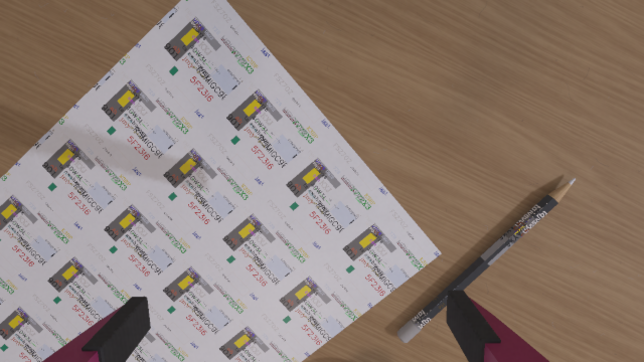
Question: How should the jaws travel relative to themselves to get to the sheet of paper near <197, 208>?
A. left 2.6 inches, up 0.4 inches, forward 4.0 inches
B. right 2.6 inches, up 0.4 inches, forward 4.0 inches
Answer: A

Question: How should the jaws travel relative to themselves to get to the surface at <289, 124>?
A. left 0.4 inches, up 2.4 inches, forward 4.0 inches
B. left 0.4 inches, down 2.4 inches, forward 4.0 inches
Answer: A

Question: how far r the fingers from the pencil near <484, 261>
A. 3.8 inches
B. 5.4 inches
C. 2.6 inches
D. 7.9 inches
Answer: B

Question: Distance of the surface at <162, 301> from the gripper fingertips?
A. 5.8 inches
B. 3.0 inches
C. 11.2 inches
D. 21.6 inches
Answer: A

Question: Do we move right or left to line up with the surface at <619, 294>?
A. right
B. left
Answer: A

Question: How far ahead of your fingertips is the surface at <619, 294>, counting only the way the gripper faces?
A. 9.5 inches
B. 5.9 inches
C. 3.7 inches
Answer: C

